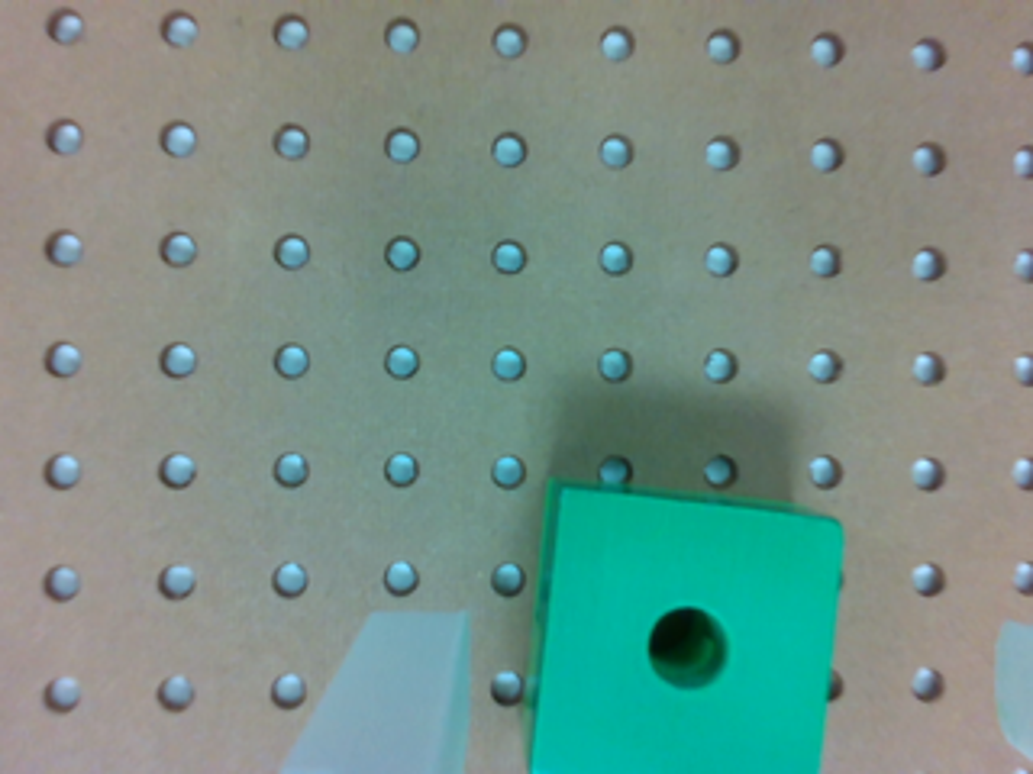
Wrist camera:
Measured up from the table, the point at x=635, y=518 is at 0.031 metres.
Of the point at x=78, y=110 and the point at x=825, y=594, the point at x=78, y=110 is lower.
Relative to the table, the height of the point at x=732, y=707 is 0.031 metres.
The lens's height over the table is 0.232 metres.
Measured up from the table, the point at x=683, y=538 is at 0.031 metres.
